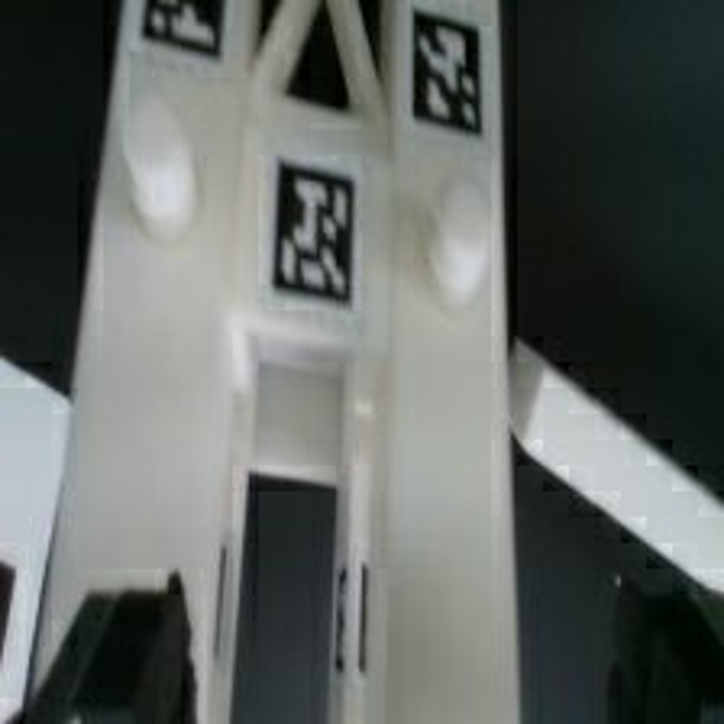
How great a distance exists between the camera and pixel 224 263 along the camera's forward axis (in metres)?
0.123

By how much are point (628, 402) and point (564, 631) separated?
2.89 inches

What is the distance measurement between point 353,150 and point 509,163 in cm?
11.4

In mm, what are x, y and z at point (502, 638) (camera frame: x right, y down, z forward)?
(31, 36, 116)

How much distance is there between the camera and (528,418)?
21.1 centimetres

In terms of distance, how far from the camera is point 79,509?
11.1cm

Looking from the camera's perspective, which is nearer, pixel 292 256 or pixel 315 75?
pixel 292 256

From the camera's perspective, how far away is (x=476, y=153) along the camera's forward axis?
0.454 ft

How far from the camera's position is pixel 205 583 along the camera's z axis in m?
0.114

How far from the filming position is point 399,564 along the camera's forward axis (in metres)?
0.117

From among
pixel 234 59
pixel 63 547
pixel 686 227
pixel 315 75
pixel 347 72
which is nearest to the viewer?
pixel 63 547

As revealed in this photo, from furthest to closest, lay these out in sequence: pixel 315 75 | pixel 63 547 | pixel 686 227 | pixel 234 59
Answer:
pixel 686 227 > pixel 315 75 > pixel 234 59 > pixel 63 547

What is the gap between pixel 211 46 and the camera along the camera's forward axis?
0.131 meters

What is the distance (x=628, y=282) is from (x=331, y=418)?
0.472 ft

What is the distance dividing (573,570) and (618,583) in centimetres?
2.5

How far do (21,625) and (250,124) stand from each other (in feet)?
0.592

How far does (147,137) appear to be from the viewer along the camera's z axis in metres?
0.108

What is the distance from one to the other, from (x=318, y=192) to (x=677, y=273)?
7.66 inches

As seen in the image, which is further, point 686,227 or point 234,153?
point 686,227

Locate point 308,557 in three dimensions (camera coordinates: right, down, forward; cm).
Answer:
(-2.8, 5.4, 24.3)

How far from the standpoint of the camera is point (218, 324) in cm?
12.1

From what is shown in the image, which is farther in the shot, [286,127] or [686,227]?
[686,227]

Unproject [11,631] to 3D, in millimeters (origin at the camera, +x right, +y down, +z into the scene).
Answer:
(-154, 67, 221)
